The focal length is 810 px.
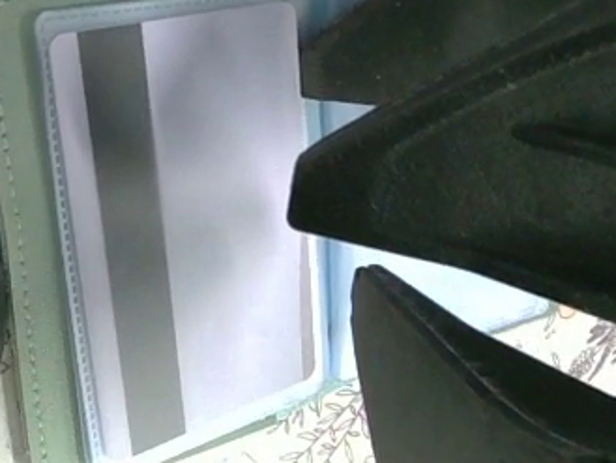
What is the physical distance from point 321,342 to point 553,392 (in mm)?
102

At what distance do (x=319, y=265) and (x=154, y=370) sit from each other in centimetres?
4.4

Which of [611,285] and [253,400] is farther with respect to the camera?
[253,400]

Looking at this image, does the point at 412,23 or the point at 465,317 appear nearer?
the point at 412,23

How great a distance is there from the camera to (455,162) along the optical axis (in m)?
0.12

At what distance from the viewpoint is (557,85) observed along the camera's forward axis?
0.368ft

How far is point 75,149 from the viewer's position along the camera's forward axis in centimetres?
14.1

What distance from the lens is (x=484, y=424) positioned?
89 millimetres

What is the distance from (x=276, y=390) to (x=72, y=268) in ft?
0.20

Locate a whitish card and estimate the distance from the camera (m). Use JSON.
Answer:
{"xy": [210, 225], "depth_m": 0.163}

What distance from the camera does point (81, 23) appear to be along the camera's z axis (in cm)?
13.6

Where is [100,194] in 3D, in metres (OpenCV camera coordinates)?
(-0.039, -0.007, 0.146)

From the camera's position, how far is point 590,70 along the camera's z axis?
0.11 meters

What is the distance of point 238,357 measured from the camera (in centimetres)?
17.8

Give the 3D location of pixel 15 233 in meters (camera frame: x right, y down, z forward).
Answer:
(-0.053, 0.000, 0.140)

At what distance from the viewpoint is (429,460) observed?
108 millimetres

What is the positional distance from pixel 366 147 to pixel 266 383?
0.266 ft

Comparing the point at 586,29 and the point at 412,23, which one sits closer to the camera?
the point at 586,29
